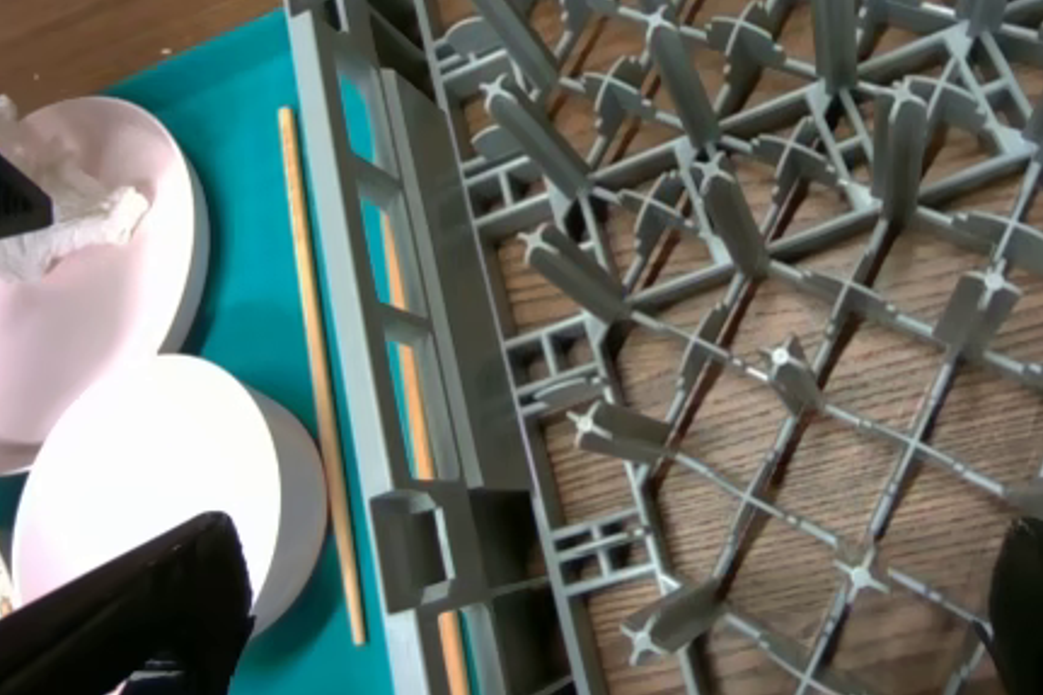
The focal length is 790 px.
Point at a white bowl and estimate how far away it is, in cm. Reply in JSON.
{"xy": [173, 446], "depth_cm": 32.9}
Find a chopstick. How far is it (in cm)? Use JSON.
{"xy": [335, 466], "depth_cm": 31.9}
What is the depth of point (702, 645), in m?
0.26
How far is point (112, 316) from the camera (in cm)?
37.6
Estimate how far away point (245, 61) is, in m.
0.40
